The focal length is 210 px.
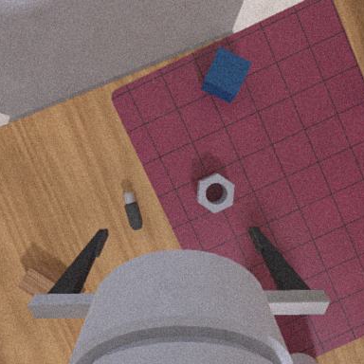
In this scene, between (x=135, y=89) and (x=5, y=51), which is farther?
(x=5, y=51)

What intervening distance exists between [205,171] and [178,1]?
0.66 m

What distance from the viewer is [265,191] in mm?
258

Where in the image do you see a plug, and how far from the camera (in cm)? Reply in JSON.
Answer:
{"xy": [133, 211], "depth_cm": 24.1}

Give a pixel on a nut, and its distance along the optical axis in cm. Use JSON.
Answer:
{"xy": [224, 197], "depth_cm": 24.3}

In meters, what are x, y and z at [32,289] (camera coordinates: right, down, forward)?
(-0.170, 0.123, 0.239)

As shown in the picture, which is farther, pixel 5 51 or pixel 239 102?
pixel 5 51

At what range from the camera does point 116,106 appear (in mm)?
248

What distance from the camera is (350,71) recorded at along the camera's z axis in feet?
0.83

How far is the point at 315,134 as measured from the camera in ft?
0.84

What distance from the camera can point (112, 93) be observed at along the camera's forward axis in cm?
24.7

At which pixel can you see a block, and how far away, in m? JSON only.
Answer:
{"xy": [226, 75], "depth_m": 0.223}

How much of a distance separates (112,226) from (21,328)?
0.17 meters

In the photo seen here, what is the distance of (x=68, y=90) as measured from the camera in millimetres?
878

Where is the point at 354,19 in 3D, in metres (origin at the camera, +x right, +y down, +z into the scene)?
(0.200, -0.189, 0.249)

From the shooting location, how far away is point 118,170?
253 mm

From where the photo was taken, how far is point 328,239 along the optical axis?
26.4cm

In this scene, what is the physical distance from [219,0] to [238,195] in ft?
2.51

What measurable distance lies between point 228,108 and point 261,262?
0.631ft
